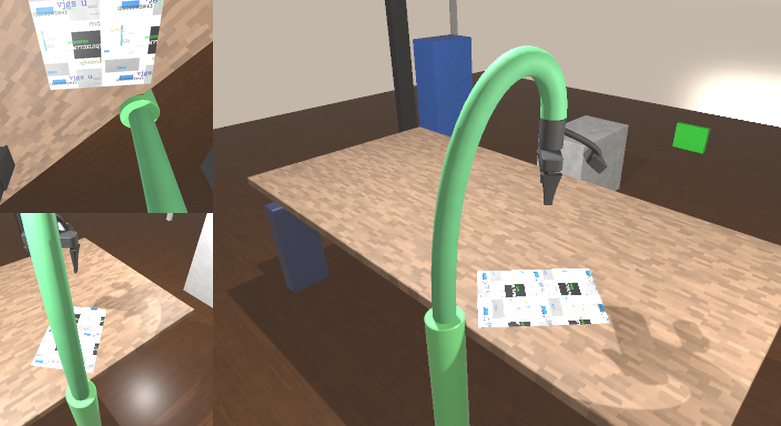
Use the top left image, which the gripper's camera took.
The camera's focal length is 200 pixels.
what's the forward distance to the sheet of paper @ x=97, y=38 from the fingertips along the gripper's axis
Moving straight along its axis, the tool tip reaches the level of the sheet of paper @ x=97, y=38 after 27.7 centimeters.
